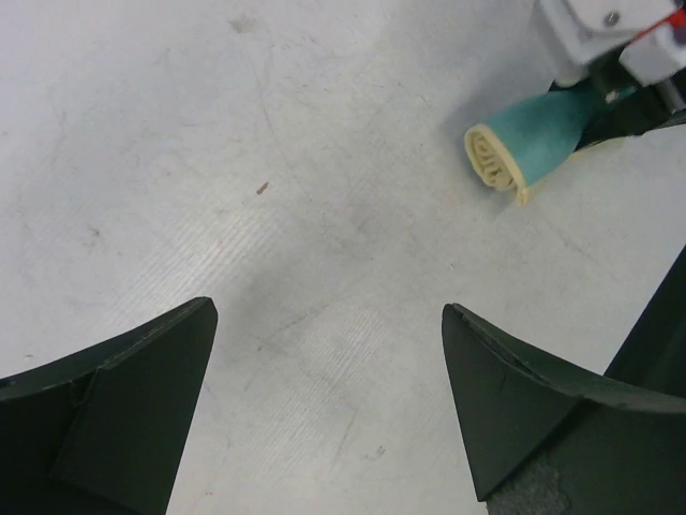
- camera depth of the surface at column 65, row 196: 29.9 cm
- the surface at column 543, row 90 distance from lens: 38.4 cm
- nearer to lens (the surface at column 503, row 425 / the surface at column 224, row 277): the surface at column 503, row 425
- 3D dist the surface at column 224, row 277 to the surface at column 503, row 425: 26.1 cm
